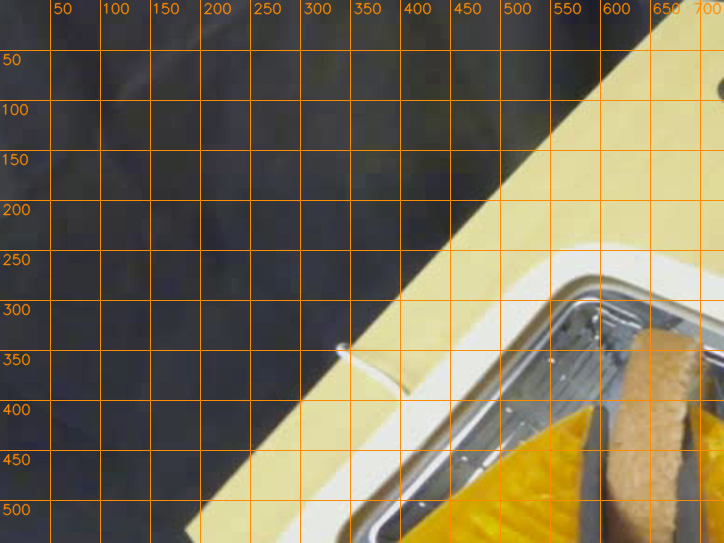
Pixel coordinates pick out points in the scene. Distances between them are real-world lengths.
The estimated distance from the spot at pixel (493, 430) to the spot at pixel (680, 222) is 266 mm.
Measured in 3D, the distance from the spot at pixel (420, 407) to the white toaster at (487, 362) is 28 mm.
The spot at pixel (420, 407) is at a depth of 192 mm.
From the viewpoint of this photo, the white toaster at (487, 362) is 188 mm away.
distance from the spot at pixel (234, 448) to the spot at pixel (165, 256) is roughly 288 mm
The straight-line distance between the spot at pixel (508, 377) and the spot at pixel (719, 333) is 67 mm.
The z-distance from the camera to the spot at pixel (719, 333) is 150 mm.
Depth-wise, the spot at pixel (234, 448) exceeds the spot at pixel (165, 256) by 125 mm.
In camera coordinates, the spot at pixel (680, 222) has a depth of 369 mm.
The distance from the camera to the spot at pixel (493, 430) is 190 mm.
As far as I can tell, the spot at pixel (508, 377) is 188 mm from the camera.
